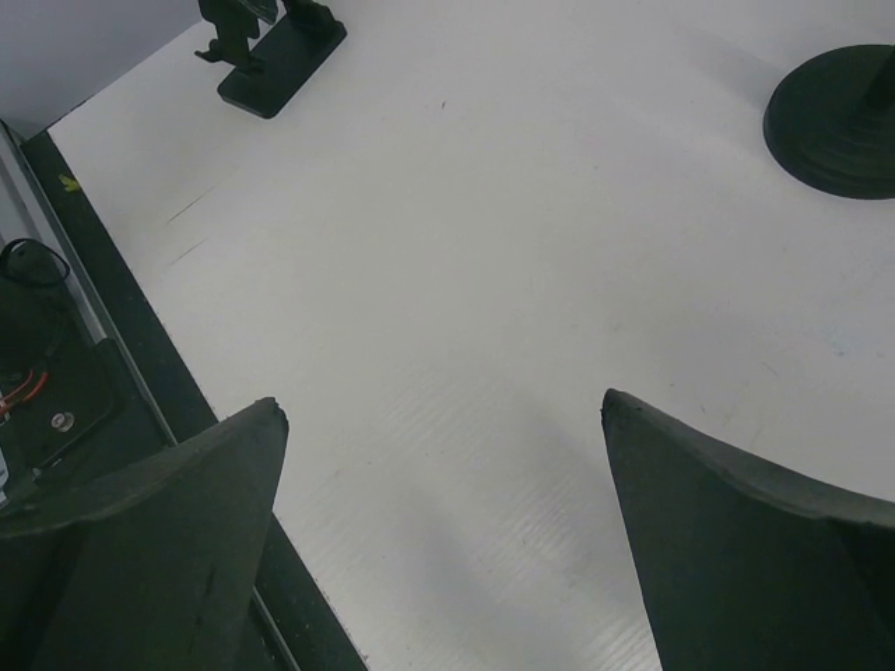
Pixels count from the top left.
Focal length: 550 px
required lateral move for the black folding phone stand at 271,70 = left
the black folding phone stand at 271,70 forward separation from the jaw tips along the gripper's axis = 40.2 centimetres
